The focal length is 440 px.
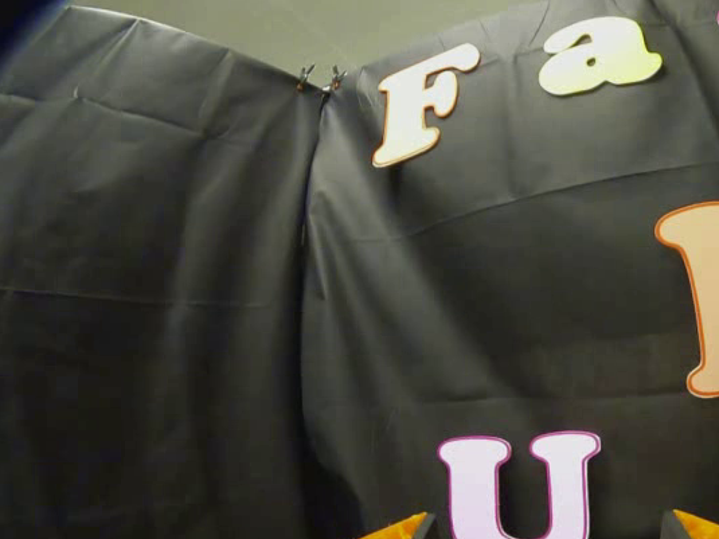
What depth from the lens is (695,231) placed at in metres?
0.45

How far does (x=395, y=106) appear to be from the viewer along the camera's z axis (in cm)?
107.2

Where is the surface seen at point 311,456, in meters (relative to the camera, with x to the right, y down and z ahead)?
(-0.134, 0.427, 0.841)

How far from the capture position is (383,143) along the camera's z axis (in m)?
1.02

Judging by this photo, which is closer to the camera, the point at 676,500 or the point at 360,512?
the point at 676,500

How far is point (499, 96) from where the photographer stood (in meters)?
0.81

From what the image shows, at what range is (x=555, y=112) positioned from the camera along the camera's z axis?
2.257 feet

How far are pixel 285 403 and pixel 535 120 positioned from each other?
78.6 centimetres

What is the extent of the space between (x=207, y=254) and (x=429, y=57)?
0.81 metres

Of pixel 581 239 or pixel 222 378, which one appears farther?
pixel 222 378

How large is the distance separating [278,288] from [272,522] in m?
0.54

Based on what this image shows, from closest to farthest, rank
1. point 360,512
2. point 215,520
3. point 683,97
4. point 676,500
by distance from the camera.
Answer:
point 676,500, point 683,97, point 215,520, point 360,512

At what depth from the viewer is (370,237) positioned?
898mm

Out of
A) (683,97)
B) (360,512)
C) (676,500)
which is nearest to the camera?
(676,500)

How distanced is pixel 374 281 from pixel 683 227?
1.861 ft

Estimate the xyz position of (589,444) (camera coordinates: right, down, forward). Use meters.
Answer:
(0.315, 0.288, 0.503)

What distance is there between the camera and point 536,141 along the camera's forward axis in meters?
0.69

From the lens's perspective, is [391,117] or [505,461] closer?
[505,461]

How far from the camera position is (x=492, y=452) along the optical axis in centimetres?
60.3

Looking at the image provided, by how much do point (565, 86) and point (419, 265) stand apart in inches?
19.07

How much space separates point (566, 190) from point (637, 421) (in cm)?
42.2

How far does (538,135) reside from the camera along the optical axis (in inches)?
27.35

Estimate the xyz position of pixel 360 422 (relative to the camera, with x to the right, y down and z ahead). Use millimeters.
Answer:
(-14, 323, 783)
